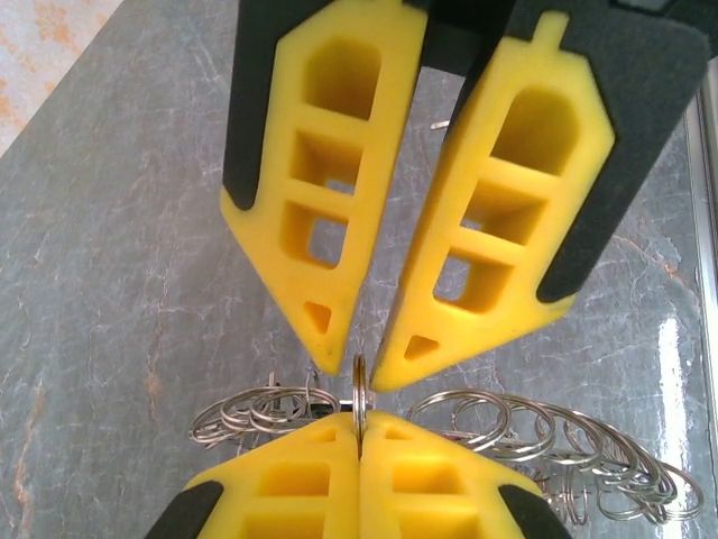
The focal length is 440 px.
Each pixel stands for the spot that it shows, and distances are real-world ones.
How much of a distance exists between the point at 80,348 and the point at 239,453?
18.1cm

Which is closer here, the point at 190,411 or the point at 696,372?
the point at 696,372

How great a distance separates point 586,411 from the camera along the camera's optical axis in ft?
0.847

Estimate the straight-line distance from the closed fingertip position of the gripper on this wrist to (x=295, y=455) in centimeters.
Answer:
2.4

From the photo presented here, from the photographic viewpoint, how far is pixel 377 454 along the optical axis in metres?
0.072

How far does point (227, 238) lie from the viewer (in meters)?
0.385

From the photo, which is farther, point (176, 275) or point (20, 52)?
point (20, 52)

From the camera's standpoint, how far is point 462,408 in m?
0.263

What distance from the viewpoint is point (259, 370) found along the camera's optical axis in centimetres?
31.9

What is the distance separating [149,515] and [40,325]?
0.207 meters

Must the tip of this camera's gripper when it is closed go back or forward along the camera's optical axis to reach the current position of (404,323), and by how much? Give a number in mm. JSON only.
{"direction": "back", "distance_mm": 18}

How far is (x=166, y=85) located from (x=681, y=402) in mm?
573

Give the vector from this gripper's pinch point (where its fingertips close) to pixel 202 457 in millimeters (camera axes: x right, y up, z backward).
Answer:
(-103, -92, -203)

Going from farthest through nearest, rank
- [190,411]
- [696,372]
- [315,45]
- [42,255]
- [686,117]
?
[42,255]
[686,117]
[190,411]
[696,372]
[315,45]

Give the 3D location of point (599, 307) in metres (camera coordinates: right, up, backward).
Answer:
(0.161, -0.024, -0.286)

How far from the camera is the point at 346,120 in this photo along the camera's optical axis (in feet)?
0.212

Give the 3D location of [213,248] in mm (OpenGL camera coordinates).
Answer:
(-121, 19, -383)

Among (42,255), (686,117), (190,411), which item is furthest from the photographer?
(42,255)

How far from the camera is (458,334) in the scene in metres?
0.075

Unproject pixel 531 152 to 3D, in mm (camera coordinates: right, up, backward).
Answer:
(30, 20, -73)

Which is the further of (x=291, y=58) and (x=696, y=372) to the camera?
(x=696, y=372)

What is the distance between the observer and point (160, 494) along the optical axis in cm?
29.1

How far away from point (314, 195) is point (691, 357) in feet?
0.948

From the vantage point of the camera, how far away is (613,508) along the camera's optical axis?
0.768 ft

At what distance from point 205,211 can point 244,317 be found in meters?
0.121

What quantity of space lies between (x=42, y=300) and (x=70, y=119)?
258 mm

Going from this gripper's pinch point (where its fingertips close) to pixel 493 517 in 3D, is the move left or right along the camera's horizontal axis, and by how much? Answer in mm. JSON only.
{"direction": "right", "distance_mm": 17}
